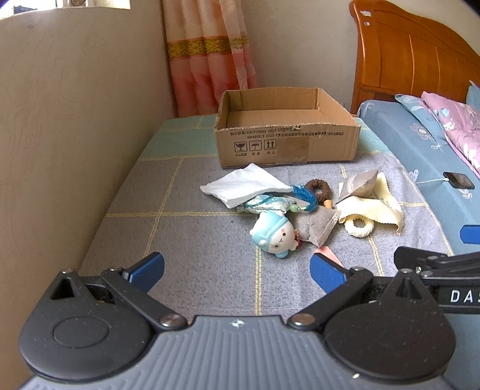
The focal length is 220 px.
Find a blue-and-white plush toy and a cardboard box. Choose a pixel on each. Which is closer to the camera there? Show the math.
Blue-and-white plush toy: pixel (272, 233), depth ≈ 23.6 cm
Cardboard box: pixel (244, 136), depth ≈ 34.5 cm
Depths: 23.6 < 34.5
Closer to the camera: blue-and-white plush toy
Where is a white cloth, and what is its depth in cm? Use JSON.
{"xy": [237, 187], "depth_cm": 30.6}
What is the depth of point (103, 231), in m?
0.307
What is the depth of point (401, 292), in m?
0.074
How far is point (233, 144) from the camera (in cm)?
35.5
